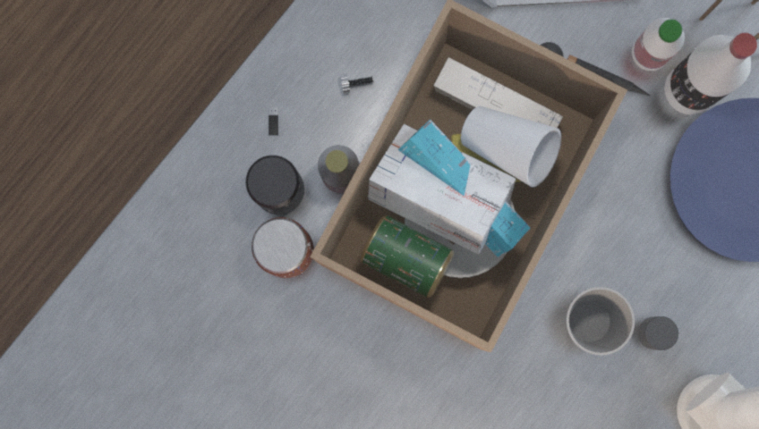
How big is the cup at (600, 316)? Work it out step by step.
True size ≈ 9.2 cm
Edge pixels: (600, 287), (600, 354)
Apparent size = 354 − 287 = 67 px
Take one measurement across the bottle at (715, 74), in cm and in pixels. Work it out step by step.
True size ≈ 7.2 cm
Edge pixels: (694, 51), (731, 91)
Apparent size = √((731 − 694)² + (91 − 51)²) = 54 px
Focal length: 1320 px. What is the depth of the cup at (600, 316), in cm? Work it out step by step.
Depth = focal length × true size ÷ apparent size = 1320 × 9.2 ÷ 67 = 181.3 cm
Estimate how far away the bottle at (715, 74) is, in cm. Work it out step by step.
Depth = focal length × true size ÷ apparent size = 1320 × 7.2 ÷ 54 = 176.0 cm
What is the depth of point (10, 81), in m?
2.58
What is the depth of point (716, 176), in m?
1.90
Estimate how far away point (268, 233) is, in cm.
180.1
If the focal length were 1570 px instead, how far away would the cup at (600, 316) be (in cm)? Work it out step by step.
Depth = focal length × true size ÷ apparent size = 1570 × 9.2 ÷ 67 = 215.6 cm
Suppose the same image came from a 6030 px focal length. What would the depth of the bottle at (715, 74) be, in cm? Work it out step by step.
Depth = focal length × true size ÷ apparent size = 6030 × 7.2 ÷ 54 = 804.0 cm
